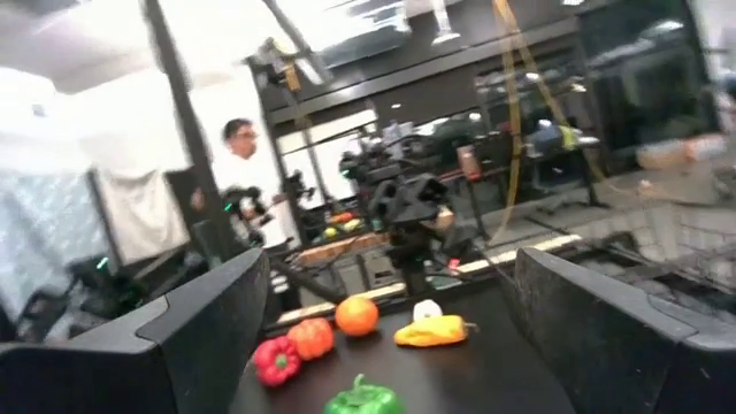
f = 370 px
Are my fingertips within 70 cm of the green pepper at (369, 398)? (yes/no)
yes

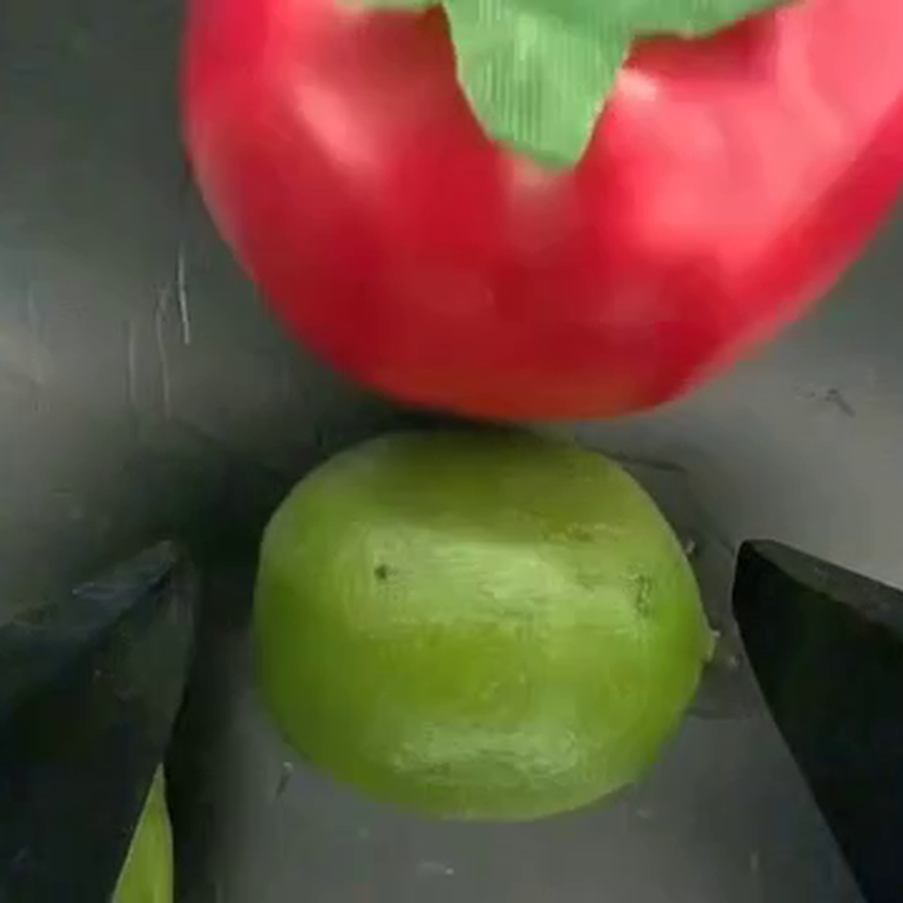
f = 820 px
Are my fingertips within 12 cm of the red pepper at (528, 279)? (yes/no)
yes

